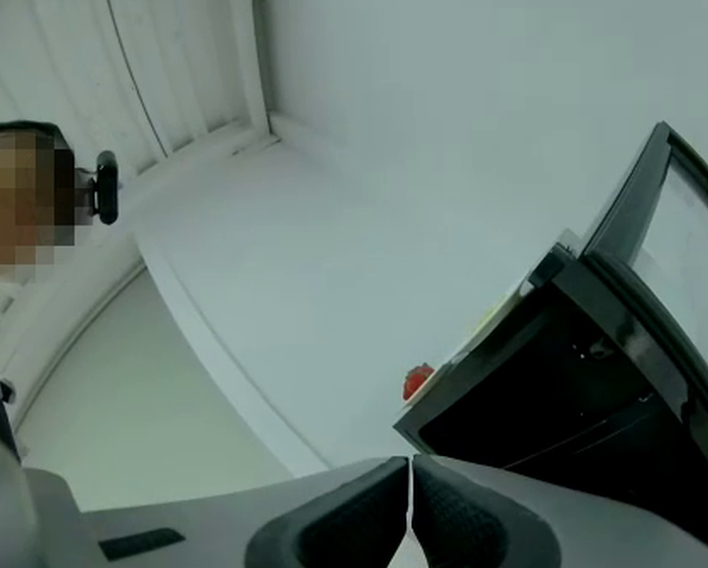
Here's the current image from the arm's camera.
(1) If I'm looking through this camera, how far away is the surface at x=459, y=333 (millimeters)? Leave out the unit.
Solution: 859
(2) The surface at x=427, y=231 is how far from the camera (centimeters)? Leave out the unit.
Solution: 112
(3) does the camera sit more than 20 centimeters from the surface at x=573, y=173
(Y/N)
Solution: Y
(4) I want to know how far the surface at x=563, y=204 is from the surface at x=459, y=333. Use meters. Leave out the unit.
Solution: 0.56
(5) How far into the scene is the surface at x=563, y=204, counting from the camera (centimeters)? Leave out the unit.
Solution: 61
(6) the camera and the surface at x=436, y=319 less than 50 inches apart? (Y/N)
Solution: Y
